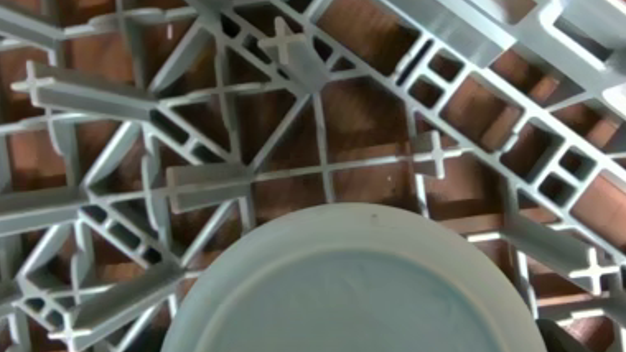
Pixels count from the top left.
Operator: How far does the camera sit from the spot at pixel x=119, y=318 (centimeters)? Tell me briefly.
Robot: It's 17.8 cm away.
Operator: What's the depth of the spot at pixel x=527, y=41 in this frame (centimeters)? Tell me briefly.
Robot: Roughly 16.7 cm.
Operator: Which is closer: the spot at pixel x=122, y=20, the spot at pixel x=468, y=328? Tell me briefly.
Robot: The spot at pixel x=468, y=328 is closer.
